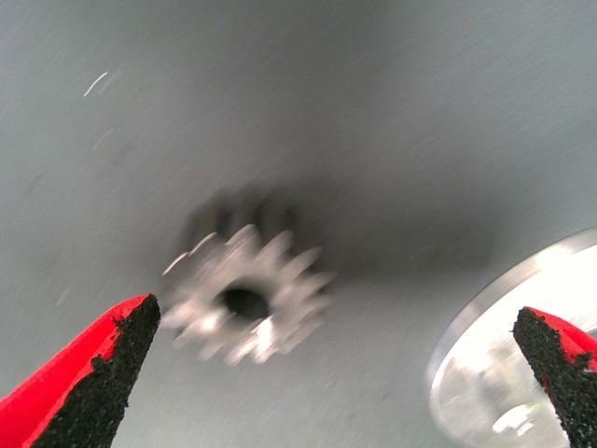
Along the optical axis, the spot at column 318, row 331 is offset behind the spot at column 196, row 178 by 3.5 centimetres.
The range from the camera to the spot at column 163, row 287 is 11.2 centimetres.
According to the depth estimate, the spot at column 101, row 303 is 11.5 centimetres from the camera.
